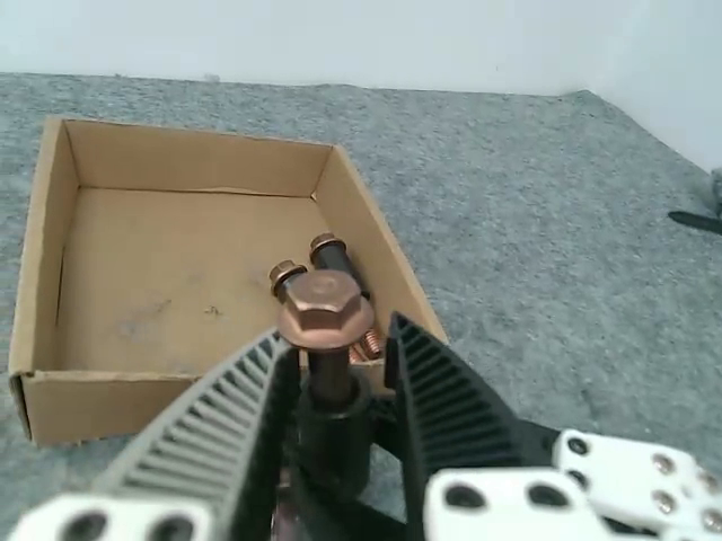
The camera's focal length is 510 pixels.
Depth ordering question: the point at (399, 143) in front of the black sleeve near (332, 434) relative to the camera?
No
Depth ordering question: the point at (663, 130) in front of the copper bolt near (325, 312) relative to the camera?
No
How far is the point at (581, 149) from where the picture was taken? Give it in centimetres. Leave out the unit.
44.1
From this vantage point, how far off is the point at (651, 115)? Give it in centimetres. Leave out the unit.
54.9
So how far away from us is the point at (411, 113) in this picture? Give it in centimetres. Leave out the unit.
41.2
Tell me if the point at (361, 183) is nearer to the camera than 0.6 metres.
Yes
